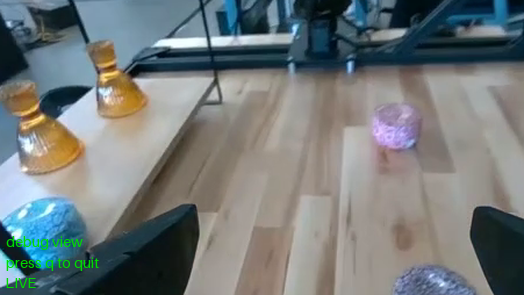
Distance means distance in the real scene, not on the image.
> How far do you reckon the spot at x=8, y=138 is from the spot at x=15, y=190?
246.2 cm
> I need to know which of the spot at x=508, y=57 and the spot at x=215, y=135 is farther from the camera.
the spot at x=508, y=57
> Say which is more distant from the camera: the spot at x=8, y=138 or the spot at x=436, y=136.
the spot at x=8, y=138
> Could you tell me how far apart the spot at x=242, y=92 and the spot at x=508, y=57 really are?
48.7 cm
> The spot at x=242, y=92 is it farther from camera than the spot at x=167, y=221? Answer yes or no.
yes
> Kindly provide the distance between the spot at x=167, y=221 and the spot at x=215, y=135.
46.9 cm
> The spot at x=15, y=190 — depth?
42.9 cm
